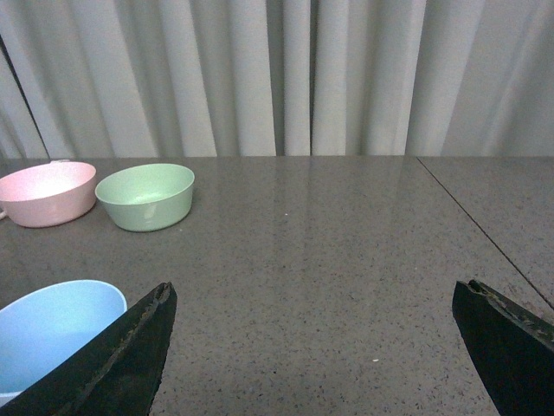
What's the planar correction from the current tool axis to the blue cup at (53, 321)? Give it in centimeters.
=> Left: 15.4 centimeters, down: 10.3 centimeters.
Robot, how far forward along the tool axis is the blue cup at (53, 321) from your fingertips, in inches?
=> 3.2 inches.
